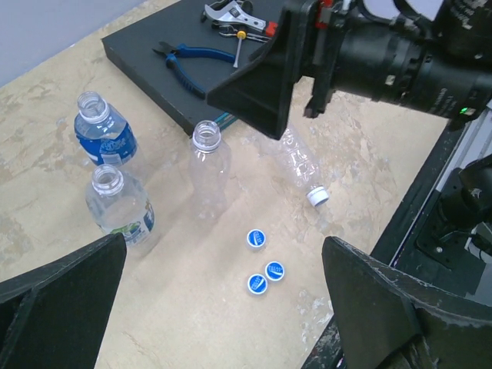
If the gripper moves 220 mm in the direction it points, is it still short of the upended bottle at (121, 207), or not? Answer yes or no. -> No.
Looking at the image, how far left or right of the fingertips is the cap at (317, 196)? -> Maybe 133 mm right.
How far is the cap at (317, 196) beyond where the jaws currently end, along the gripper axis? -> Looks like 262 mm.
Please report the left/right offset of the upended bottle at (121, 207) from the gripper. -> Roughly 122 mm left.
